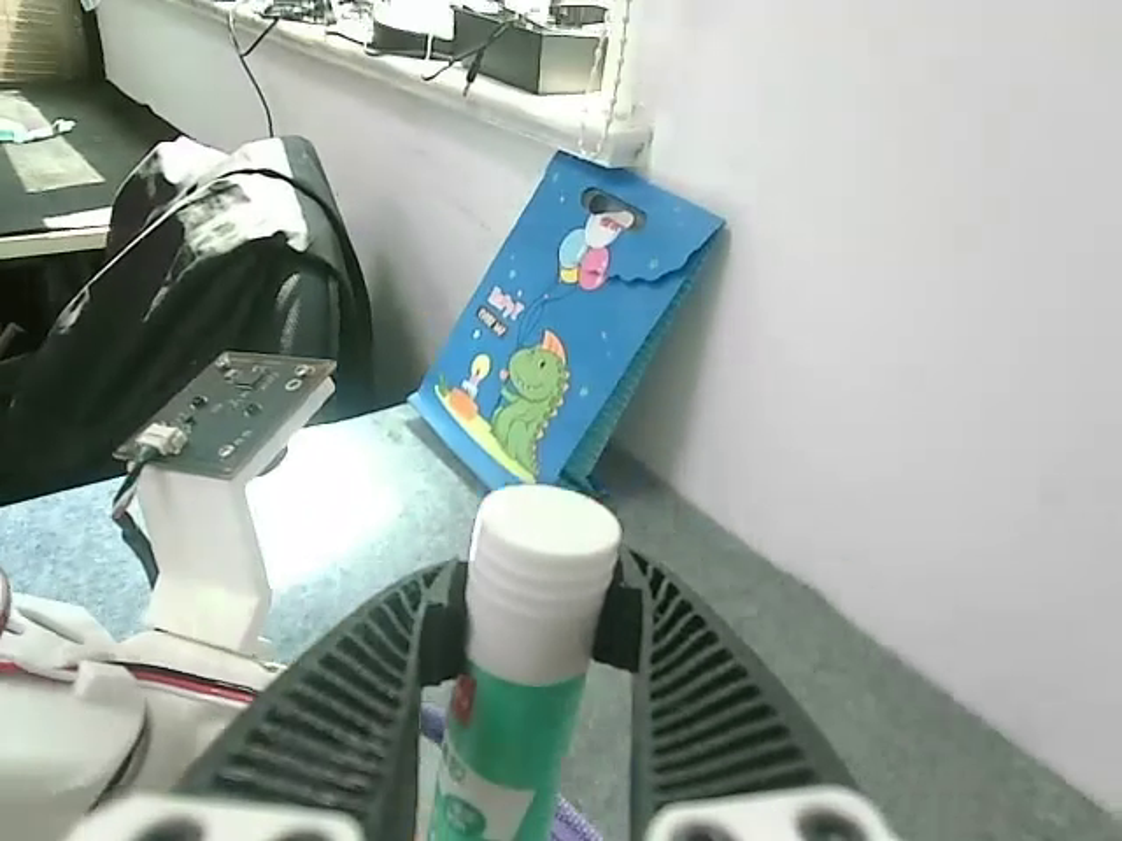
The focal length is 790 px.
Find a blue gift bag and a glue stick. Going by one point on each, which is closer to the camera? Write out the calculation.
Blue gift bag: at (561, 332), depth ≈ 60.4 cm
Glue stick: at (542, 544), depth ≈ 11.5 cm
Depths: 11.5 < 60.4
Closer to the camera: glue stick
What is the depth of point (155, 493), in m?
0.24
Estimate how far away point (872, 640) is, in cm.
52.9
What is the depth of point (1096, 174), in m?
0.38
